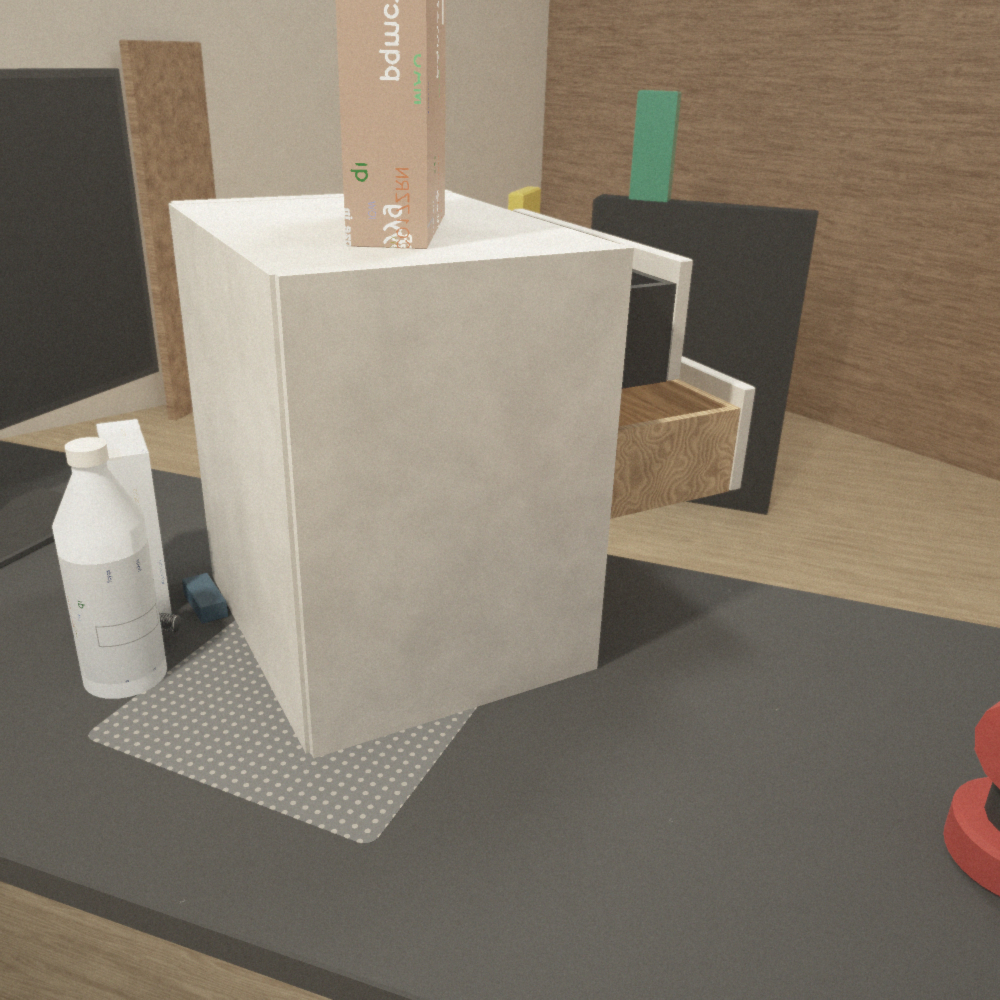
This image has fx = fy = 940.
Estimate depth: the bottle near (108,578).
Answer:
Around 749 mm.
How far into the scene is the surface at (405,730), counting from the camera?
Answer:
Around 770 mm.
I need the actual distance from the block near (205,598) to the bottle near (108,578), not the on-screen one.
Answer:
Around 164 mm.
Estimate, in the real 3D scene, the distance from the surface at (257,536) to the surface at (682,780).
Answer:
Around 383 mm.
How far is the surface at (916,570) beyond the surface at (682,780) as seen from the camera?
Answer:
Around 1929 mm.
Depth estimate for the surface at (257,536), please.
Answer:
Around 751 mm.
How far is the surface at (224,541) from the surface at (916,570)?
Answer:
Around 2281 mm.
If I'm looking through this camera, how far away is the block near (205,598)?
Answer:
Around 907 mm.
